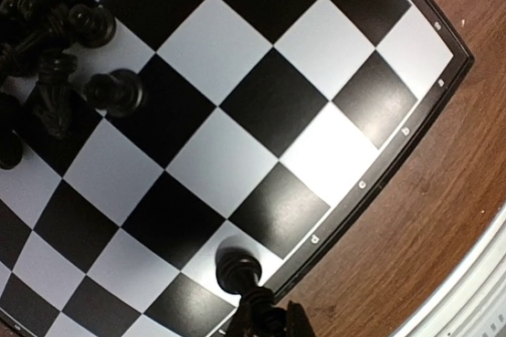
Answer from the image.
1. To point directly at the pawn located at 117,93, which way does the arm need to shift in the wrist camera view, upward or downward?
up
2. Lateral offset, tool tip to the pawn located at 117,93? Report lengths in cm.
5.2 cm to the left
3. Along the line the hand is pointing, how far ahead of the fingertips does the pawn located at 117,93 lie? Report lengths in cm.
3.2 cm
